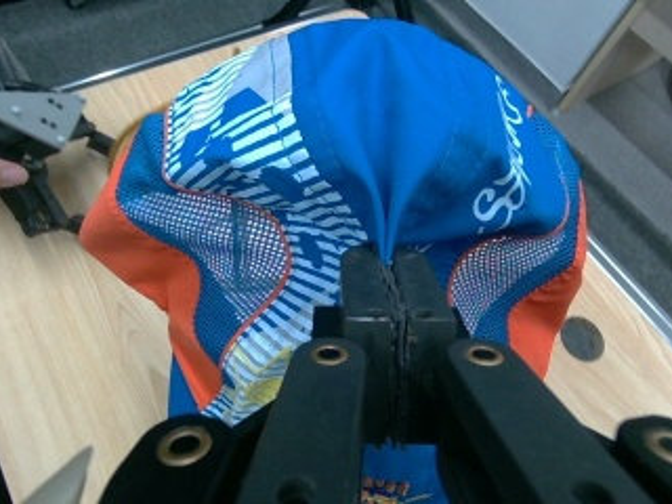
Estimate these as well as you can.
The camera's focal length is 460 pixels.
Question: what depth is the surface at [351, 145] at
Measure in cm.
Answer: 10.7 centimeters

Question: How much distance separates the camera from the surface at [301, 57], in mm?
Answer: 128 millimeters

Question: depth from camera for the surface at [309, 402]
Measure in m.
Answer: 0.061 meters

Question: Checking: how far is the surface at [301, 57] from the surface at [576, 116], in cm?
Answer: 170.0 centimeters

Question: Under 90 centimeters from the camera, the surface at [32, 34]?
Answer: No

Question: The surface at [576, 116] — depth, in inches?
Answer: 61.0 inches

